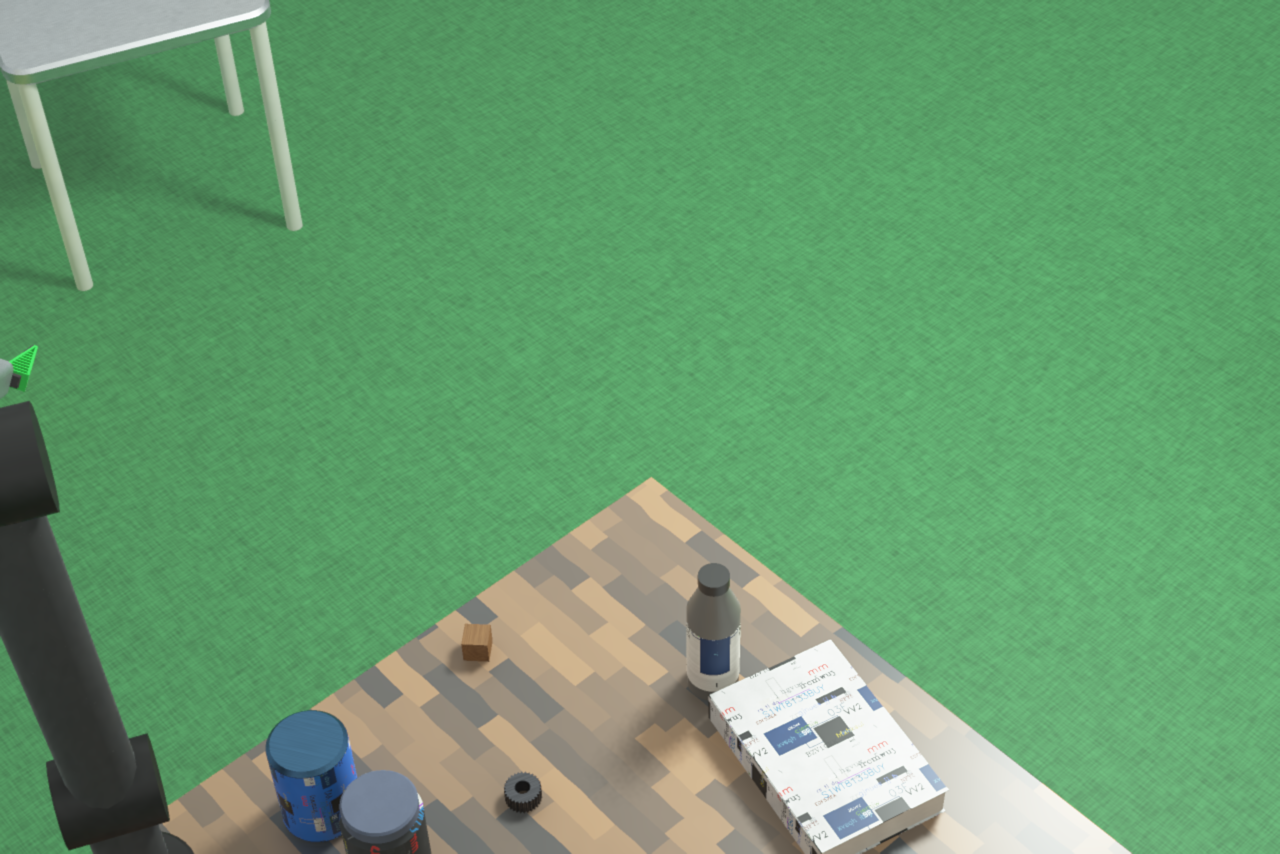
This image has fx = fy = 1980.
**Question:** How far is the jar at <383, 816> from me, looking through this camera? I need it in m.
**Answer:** 1.72 m.

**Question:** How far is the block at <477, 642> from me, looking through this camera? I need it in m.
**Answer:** 1.95 m.

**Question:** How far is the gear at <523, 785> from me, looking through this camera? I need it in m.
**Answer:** 1.85 m.

